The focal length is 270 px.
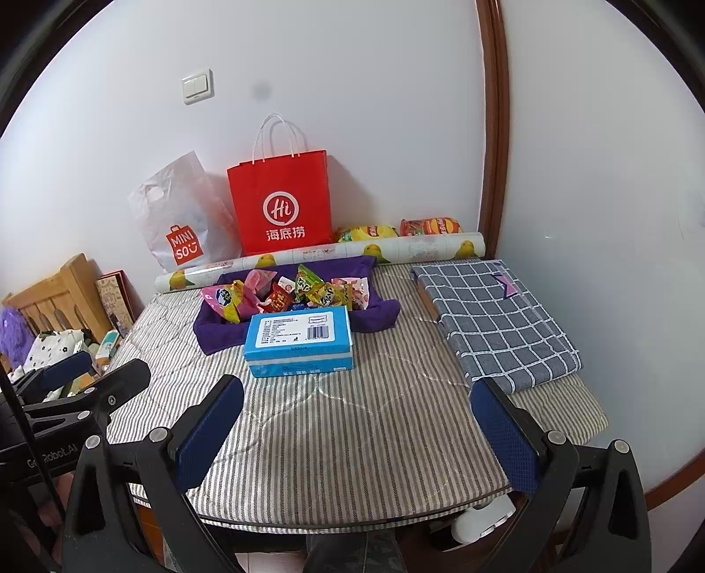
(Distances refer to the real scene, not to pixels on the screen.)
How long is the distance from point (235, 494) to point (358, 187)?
2.333 feet

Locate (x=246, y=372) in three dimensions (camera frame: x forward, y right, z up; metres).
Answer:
(0.394, -0.176, -0.115)

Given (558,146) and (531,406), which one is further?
(558,146)

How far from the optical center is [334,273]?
23.05 inches

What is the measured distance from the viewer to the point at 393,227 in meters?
0.76

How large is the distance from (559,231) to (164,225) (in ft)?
3.06

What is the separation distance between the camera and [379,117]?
0.58 metres

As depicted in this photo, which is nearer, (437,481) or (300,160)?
(437,481)

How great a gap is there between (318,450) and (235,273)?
0.45m

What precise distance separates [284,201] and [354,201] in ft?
0.70

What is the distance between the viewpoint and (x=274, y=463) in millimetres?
273

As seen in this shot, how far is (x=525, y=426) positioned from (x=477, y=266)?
0.55 m

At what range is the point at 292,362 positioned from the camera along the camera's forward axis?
37.0 centimetres

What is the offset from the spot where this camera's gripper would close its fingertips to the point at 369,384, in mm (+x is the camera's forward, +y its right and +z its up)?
(239, 16, -83)

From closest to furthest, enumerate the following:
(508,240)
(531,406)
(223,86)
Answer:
(531,406) → (223,86) → (508,240)

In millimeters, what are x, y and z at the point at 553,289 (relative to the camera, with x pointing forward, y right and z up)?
(529, 469, 25)

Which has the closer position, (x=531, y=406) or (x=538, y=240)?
(x=531, y=406)

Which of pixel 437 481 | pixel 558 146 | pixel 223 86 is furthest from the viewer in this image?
pixel 223 86

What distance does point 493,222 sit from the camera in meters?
0.72

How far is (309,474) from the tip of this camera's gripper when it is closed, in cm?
22.0

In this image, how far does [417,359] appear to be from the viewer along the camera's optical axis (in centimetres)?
40.5

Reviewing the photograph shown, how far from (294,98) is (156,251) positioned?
1.734 feet

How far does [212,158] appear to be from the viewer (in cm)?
57.6

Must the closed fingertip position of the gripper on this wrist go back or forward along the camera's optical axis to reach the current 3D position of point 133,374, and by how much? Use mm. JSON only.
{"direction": "back", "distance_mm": 20}

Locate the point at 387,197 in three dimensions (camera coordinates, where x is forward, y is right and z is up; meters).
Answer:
(0.711, 0.084, 0.282)

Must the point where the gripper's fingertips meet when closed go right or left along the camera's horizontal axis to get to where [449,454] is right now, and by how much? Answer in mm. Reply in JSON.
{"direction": "right", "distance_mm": 109}

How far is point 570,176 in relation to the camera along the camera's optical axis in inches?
15.64
